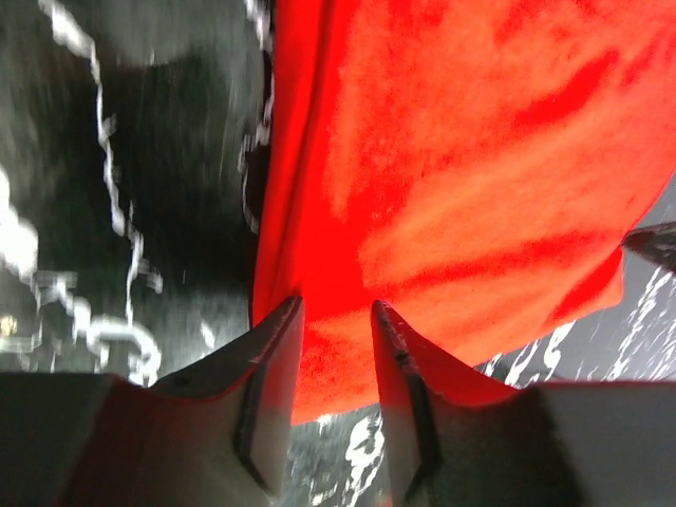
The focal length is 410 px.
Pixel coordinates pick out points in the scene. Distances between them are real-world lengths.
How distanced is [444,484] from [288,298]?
3.44 inches

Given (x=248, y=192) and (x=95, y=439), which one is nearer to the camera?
(x=95, y=439)

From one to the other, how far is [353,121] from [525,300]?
6.18 inches

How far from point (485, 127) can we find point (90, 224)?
0.137m

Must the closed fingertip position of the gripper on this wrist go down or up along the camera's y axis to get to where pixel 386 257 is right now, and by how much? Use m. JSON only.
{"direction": "up", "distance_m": 0.019}

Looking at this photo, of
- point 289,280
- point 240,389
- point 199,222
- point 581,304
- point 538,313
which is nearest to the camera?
point 240,389

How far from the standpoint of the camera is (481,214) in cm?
18.0

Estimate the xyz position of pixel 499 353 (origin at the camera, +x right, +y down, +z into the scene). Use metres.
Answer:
(0.096, 0.058, 0.246)

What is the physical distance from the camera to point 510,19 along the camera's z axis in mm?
140

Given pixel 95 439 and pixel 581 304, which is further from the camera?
pixel 581 304

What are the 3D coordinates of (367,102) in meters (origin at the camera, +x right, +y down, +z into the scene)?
(0.009, -0.048, 0.128)

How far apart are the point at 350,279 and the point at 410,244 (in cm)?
2.9

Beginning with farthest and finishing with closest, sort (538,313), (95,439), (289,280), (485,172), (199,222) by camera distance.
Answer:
(538,313), (485,172), (289,280), (199,222), (95,439)

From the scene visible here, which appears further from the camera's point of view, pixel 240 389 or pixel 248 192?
pixel 248 192

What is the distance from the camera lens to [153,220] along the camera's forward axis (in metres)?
0.116

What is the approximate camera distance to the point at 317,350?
0.166 meters

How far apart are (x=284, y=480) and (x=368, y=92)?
188 mm

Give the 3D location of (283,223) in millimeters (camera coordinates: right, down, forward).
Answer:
(-18, -11, 135)

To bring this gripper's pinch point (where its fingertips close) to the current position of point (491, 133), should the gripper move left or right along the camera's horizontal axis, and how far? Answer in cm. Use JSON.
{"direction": "right", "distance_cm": 6.1}

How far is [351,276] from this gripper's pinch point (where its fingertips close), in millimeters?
15

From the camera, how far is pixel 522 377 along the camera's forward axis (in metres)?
0.301

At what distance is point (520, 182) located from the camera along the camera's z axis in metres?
0.182

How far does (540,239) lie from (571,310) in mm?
84

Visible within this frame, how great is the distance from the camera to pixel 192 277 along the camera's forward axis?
130 mm

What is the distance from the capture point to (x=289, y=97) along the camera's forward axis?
116 millimetres

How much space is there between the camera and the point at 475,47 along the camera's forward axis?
0.138 m

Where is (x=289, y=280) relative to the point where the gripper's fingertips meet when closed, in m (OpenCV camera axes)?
(-0.015, -0.011, -0.005)
